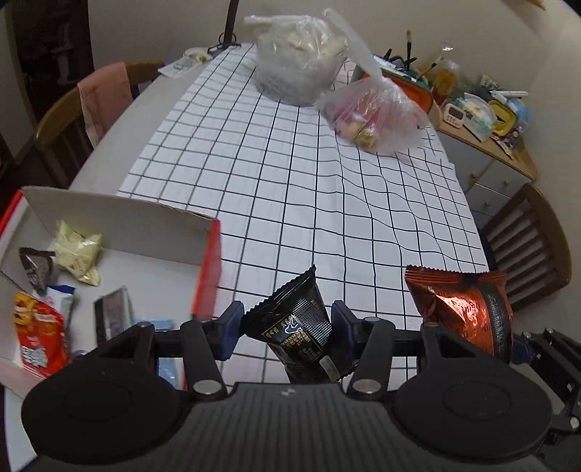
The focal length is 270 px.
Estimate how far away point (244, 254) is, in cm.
34.9
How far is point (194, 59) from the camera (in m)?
0.62
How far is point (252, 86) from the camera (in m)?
0.59
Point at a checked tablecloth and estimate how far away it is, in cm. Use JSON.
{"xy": [291, 189], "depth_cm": 42.5}
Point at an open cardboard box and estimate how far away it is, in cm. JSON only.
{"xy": [120, 222], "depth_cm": 25.9}
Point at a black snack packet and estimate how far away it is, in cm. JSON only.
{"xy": [296, 325], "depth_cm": 12.9}
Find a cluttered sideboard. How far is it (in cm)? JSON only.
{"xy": [487, 120], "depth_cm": 64.9}
